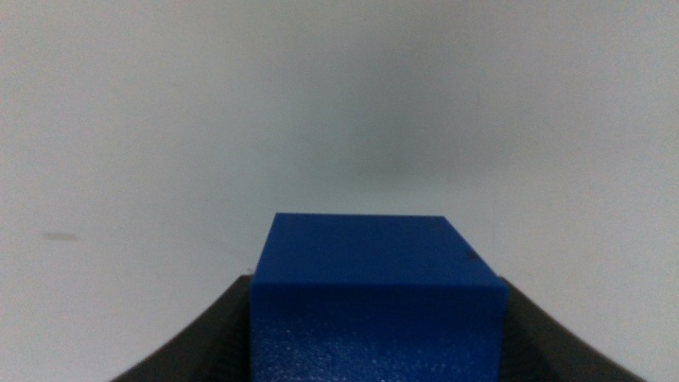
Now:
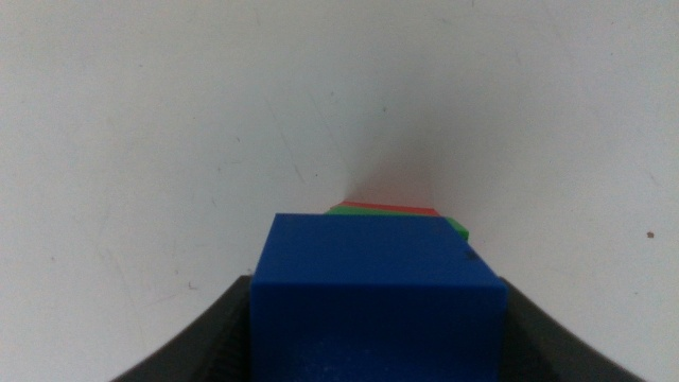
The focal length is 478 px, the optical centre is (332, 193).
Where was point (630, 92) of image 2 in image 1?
[44, 53]
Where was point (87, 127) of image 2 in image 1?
out of view
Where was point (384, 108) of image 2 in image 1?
out of view
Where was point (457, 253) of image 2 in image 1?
on the gripper
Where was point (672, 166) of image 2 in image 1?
[111, 152]
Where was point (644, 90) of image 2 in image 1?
[64, 50]
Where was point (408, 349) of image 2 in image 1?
moved
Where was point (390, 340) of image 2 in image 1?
moved
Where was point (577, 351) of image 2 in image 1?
on the gripper
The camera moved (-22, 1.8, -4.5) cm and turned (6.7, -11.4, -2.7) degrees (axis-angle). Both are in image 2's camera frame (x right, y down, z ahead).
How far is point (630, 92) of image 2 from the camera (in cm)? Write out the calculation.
Same point in image 1: (44, 53)
Lens distortion: small
Without the rotation = (44, 53) rotated by (-6.7, 11.4, 2.7) degrees = (171, 112)
Parallax in x = 171 − 630 = -459 px
Pixels from centre = 171 − 332 = -161 px
Depth = (focal length × move right − pixels from centre × move ahead) / parallax = (478 × (-22) − (-161) × (-4.5)) / (-459) = (-10516 − 724.5) / (-459) = -11240.5 / (-459) = 24.5 cm
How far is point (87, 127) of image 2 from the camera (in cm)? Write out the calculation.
Same point in image 1: out of view, so can't triangulate
Depth ≈ 26.3 cm
